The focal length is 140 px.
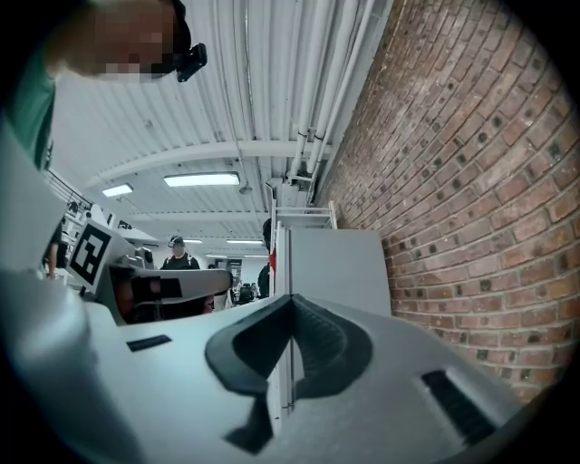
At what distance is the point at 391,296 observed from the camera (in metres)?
0.602

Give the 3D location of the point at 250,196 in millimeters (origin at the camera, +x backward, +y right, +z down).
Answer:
(-2844, -862, -649)

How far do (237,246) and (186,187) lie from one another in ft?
7.914

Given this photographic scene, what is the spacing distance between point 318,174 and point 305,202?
1.733ft

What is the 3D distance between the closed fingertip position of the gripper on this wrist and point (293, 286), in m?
0.476

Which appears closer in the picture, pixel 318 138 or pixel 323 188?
pixel 318 138

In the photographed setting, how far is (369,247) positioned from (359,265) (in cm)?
11.3

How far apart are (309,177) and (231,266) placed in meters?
4.052

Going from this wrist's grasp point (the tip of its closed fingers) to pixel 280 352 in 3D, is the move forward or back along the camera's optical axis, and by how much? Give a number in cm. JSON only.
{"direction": "back", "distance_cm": 2.3}

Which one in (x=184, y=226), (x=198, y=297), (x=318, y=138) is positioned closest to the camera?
(x=198, y=297)

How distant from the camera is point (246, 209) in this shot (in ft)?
11.011

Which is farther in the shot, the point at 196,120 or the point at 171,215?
the point at 171,215

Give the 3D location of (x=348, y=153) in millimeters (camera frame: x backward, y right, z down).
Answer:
(-1128, 538, -676)

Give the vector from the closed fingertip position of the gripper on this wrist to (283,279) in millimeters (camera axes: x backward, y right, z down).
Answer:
(-433, -23, 167)

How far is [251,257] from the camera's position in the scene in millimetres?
4700

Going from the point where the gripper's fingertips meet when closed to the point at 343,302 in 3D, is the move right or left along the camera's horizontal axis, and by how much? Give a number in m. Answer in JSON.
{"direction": "right", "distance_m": 0.234}

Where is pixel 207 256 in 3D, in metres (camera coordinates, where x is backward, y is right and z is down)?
(-4.337, -2.953, 1.088)

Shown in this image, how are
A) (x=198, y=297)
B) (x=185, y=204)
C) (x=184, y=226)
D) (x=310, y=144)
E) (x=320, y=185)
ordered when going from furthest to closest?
(x=184, y=226) → (x=185, y=204) → (x=320, y=185) → (x=310, y=144) → (x=198, y=297)

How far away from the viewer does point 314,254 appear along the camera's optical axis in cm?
60.1

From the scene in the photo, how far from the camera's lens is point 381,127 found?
65.8 centimetres

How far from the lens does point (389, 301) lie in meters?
0.536

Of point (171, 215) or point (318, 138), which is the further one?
point (171, 215)

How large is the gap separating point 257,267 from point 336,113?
15.304 feet

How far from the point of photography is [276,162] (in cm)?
205.8

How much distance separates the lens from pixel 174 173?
200.3 centimetres

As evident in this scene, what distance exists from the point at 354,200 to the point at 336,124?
2.882ft

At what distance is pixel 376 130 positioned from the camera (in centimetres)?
70.6
